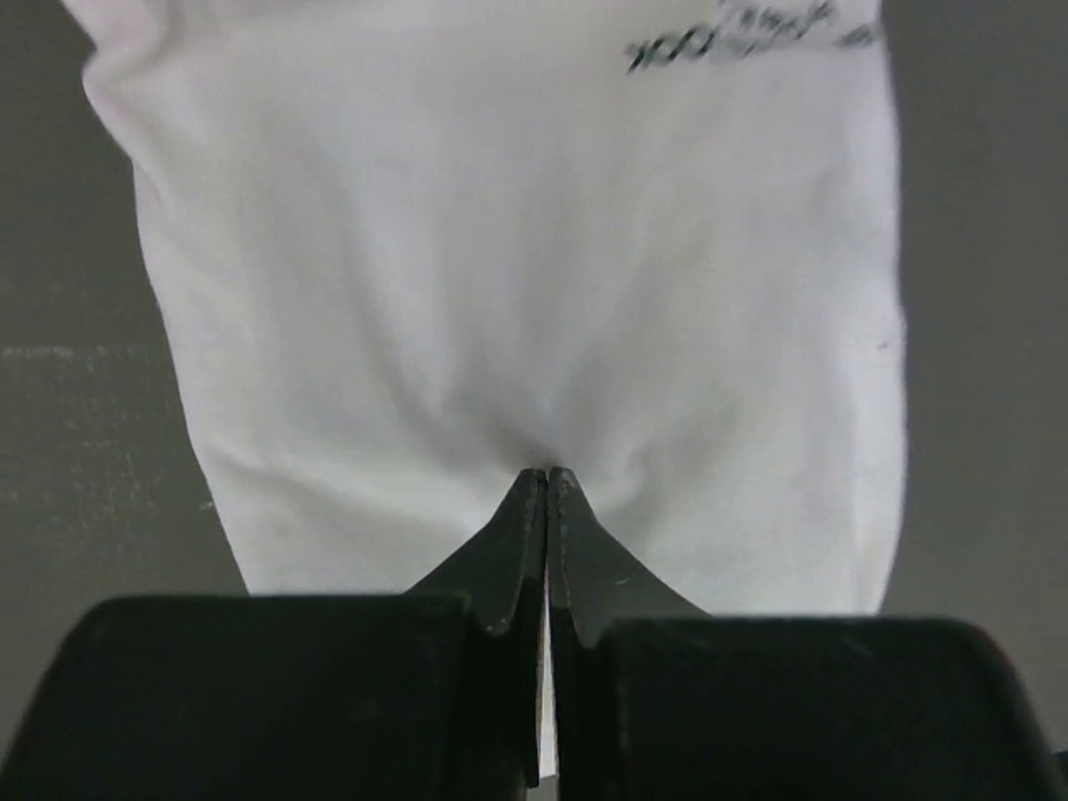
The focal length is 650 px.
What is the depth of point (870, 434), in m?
0.16
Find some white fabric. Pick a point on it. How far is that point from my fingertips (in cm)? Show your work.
Where the fingertips would meet: pixel (546, 485), depth ≈ 14.9 cm
White fabric: pixel (464, 242), depth ≈ 14.0 cm
Ahead = object depth − fingertip depth = 14.0 − 14.9 = -0.9 cm
Right of the fingertips ≈ -1.8 cm
Down from the fingertips ≈ -5.3 cm
Straight-line distance = √(ahead² + right² + down²) = √((-0.9)² + (-1.8)² + (-5.3)²) = 5.7 cm
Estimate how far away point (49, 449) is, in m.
0.16
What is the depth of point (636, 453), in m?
0.16
